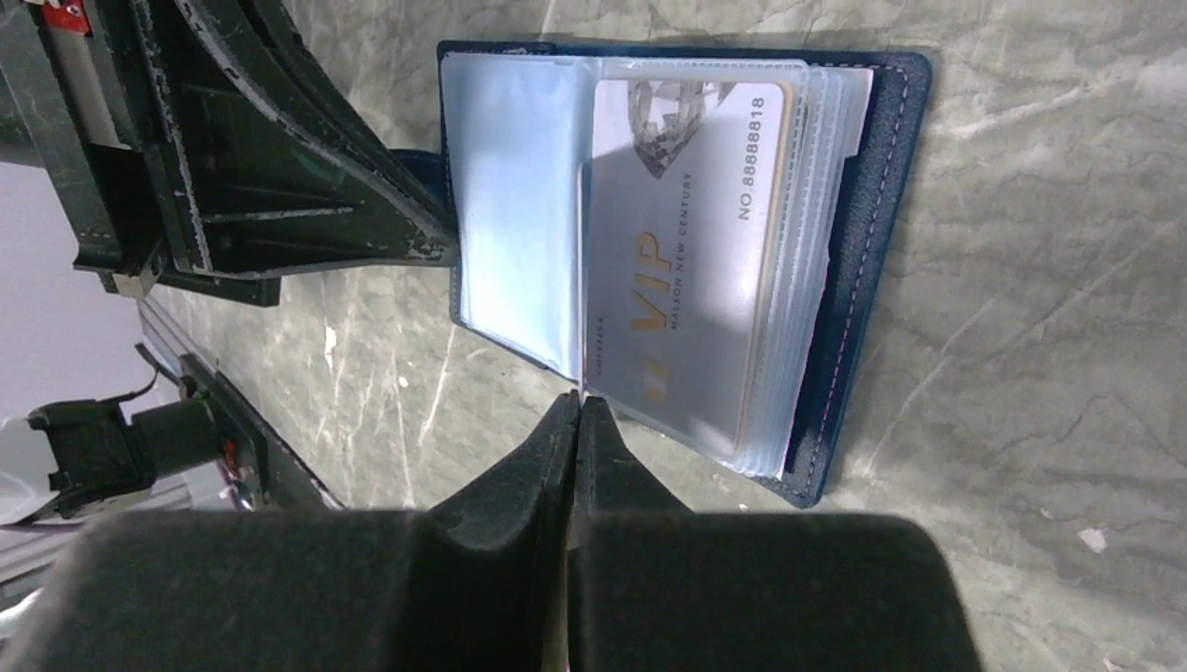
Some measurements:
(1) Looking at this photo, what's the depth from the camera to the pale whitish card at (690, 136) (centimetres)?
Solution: 14.3 cm
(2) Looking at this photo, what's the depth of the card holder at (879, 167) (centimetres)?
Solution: 12.5 cm
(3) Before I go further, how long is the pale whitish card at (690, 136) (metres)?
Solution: 0.088 m
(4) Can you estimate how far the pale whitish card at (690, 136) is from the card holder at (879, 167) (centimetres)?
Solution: 4.3 cm
